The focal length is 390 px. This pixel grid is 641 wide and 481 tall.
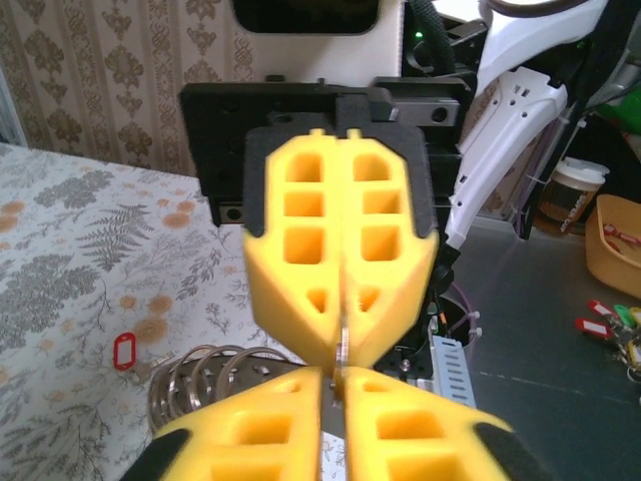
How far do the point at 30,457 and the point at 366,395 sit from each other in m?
0.408

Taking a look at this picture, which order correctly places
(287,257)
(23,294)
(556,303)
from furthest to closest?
1. (556,303)
2. (23,294)
3. (287,257)

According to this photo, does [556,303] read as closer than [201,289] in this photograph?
No

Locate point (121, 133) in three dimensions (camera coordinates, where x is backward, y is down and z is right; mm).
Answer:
(-763, -211, -398)

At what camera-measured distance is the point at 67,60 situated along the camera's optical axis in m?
0.684

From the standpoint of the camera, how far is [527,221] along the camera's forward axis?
28.78 inches

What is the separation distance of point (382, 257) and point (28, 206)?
68.0 centimetres

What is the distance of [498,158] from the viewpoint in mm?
407

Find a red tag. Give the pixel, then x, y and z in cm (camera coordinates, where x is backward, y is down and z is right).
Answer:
(124,352), at (-42.9, 12.3, -22.1)

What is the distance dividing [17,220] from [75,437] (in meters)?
0.370

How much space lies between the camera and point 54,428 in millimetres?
360

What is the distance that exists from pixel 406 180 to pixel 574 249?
2.549 feet

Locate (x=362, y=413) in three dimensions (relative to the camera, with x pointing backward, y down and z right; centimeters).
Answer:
(-6.8, 3.0, 0.7)

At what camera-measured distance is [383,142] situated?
0.115 metres

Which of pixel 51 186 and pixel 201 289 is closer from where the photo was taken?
pixel 201 289

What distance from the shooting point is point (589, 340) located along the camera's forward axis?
55.5 cm

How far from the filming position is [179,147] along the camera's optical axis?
0.767 metres

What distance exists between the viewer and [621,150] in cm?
79.4
